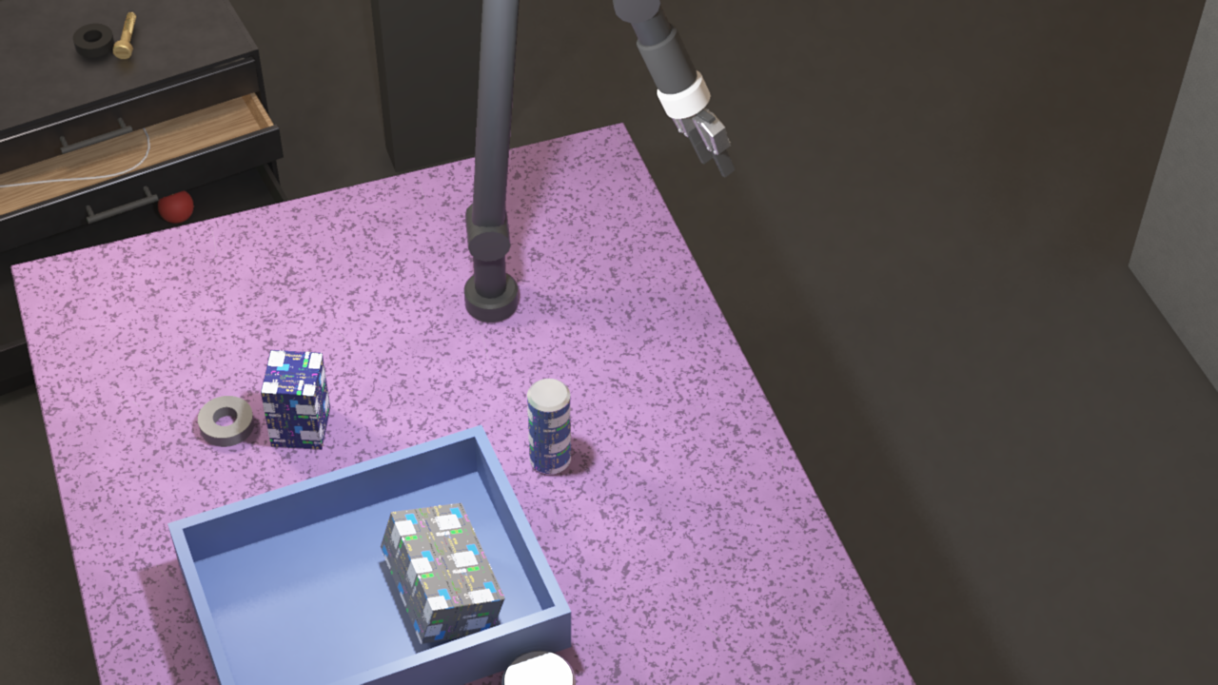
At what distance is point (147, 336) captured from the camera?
271.0 centimetres

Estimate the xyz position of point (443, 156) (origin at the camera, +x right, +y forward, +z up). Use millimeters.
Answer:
(-312, 3813, 352)

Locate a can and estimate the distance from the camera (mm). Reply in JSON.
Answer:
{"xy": [549, 425], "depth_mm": 2483}

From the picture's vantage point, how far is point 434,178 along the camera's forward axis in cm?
291.3

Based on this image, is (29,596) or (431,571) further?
(29,596)

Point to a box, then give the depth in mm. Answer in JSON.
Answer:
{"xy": [442, 573], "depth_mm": 2363}

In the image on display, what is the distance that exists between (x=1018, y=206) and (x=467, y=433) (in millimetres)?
1605

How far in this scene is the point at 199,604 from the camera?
2340mm

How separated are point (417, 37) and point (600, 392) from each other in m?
1.16

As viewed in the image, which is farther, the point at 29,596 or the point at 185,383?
the point at 29,596

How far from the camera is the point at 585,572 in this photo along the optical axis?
8.084ft

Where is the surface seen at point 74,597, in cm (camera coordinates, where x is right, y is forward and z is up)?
(-84.0, 317.2, -40.2)

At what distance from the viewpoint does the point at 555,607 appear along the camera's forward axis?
2.34 meters

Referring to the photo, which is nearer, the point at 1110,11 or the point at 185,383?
the point at 185,383

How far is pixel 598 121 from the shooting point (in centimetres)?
390.4

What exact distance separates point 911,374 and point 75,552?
156.4 cm

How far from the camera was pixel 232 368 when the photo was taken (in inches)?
105.27

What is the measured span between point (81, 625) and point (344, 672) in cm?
92.8

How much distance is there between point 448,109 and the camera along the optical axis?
3731mm
